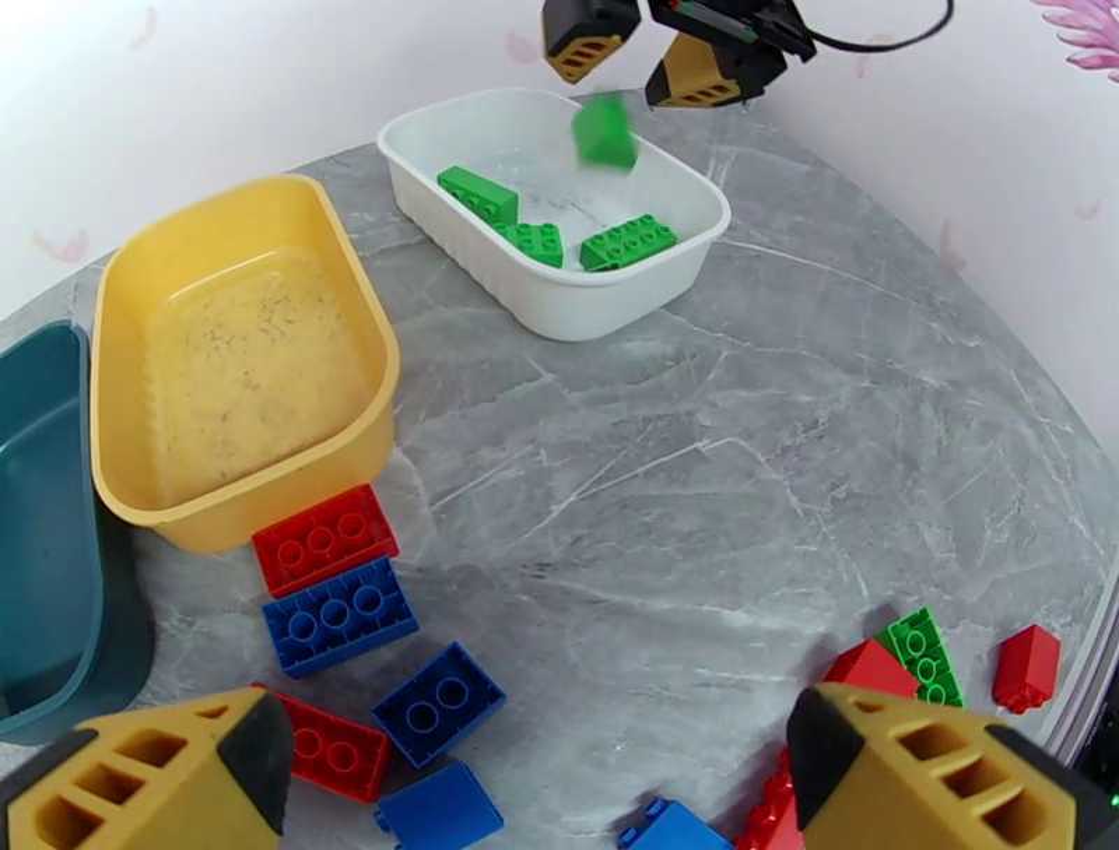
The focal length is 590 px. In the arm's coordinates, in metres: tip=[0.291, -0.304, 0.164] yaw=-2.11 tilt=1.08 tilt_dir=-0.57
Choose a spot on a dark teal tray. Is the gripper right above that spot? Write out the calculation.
Dark teal tray: pixel (76, 618)
Going straight down, the gripper lands at: (523, 765)
Offset right in the picture ≈ -0.248 m
Offset up in the picture ≈ 0.035 m
Picture right, in the arm's axes = (cos(yaw), sin(yaw)) = (cos(-2.11), sin(-2.11)) = (-0.513, -0.858)
Picture up, in the arm's axes = (-sin(yaw), cos(yaw)) = (0.858, -0.513)
Move = offset right · picture right + offset up · picture up = -0.248 · (-0.513, -0.858) + 0.035 · (0.858, -0.513) = (0.157, 0.195) m
Target = tip + move = (0.291, -0.304) + (0.157, 0.195) = (0.448, -0.109) m
Length of the move = √(0.157² + 0.195²) = 0.250 m
Lined up (within 0.02 m)? 0.250 ≥ 0.02, so no
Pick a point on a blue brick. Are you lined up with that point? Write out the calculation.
Blue brick: pixel (448, 698)
Going straight down, the gripper lands at: (523, 765)
Offset right in the picture ≈ -0.032 m
Offset up in the picture ≈ 0.026 m
Picture right, in the arm's axes = (cos(yaw), sin(yaw)) = (cos(-2.11), sin(-2.11)) = (-0.513, -0.858)
Picture up, in the arm's axes = (-sin(yaw), cos(yaw)) = (0.858, -0.513)
Move = offset right · picture right + offset up · picture up = -0.032 · (-0.513, -0.858) + 0.026 · (0.858, -0.513) = (0.039, 0.014) m
Target = tip + move = (0.291, -0.304) + (0.039, 0.014) = (0.330, -0.290) m
Length of the move = √(0.039² + 0.014²) = 0.041 m
Lined up (within 0.02 m)? 0.041 ≥ 0.02, so no
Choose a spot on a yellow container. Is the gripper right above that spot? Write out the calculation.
Yellow container: pixel (246, 355)
Going straight down, the gripper lands at: (523, 765)
Offset right in the picture ≈ -0.177 m
Offset up in the picture ≈ 0.217 m
Picture right, in the arm's axes = (cos(yaw), sin(yaw)) = (cos(-2.11), sin(-2.11)) = (-0.513, -0.858)
Picture up, in the arm's axes = (-sin(yaw), cos(yaw)) = (0.858, -0.513)
Move = offset right · picture right + offset up · picture up = -0.177 · (-0.513, -0.858) + 0.217 · (0.858, -0.513) = (0.277, 0.041) m
Target = tip + move = (0.291, -0.304) + (0.277, 0.041) = (0.568, -0.263) m
Length of the move = √(0.277² + 0.041²) = 0.280 m
Lined up (within 0.02 m)? 0.280 ≥ 0.02, so no
